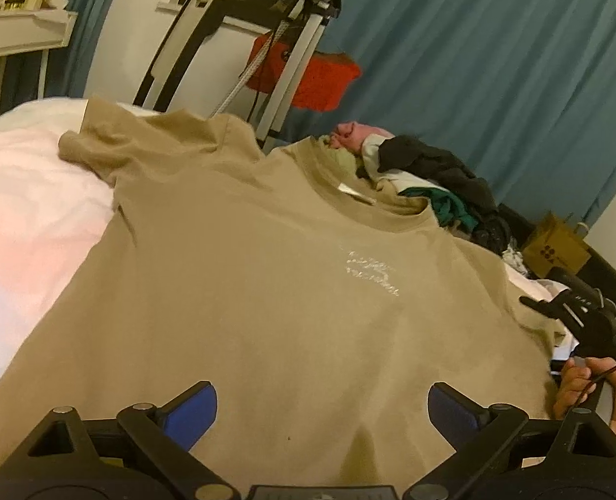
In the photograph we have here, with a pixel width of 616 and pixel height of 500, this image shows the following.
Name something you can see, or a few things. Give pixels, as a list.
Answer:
- white bed (0, 212)

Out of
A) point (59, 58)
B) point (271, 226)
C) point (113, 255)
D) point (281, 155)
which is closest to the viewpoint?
point (113, 255)

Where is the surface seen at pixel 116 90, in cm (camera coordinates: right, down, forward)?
(-86.4, -75.2, 140.0)

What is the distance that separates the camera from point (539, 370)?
34.9 centimetres

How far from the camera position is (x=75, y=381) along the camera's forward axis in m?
0.14

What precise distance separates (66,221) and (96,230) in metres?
0.03

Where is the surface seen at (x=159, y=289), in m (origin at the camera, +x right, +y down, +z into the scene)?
(-0.091, 0.022, 0.213)

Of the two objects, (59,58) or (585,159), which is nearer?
(59,58)

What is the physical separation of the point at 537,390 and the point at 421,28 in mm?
1402

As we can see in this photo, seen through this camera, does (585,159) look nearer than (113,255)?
No

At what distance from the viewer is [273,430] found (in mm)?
166

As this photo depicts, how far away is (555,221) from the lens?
144.1cm

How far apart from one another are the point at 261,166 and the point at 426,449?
0.32 metres

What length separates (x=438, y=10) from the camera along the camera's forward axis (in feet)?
3.88

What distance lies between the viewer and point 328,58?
1030 millimetres

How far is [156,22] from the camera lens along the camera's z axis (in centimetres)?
127.6

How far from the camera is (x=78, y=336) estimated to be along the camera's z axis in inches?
6.20

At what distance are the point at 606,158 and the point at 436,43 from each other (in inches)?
44.62
